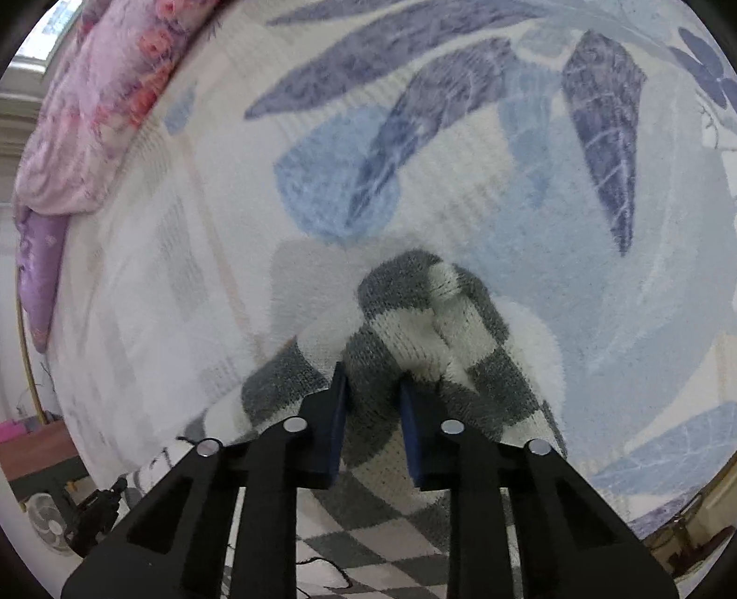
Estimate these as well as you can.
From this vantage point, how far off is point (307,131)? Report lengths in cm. About 16.4 cm
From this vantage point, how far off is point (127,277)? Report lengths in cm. About 24.4 cm
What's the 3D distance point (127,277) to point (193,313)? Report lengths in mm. About 145 mm
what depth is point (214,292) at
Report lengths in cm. About 19.3 cm
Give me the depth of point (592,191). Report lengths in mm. About 115 mm
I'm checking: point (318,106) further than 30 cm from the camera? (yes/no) No
